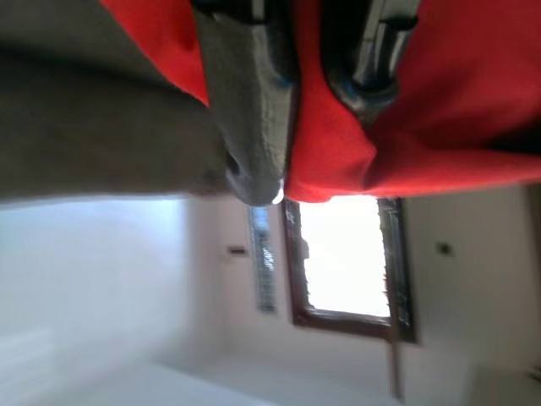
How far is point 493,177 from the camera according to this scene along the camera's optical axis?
7.9cm

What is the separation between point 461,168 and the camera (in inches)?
3.01

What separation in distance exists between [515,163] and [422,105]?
0.026m

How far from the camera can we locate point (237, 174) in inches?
3.02

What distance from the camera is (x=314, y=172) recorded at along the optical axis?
0.223ft

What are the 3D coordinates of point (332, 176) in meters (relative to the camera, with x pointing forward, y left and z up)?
(0.068, -0.012, 0.005)

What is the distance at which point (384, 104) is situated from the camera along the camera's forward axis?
59mm

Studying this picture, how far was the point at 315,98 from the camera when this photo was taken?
0.060 metres

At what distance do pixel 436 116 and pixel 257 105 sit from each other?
0.052 meters

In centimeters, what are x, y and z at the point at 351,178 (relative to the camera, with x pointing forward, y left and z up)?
(6.9, -1.6, 0.5)

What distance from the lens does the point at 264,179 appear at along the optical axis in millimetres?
73

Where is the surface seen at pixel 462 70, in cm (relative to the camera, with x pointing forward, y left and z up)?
(8.8, -5.0, 3.5)

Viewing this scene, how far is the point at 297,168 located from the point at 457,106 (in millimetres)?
52

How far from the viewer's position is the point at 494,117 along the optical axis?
0.092 metres

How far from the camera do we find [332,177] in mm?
68
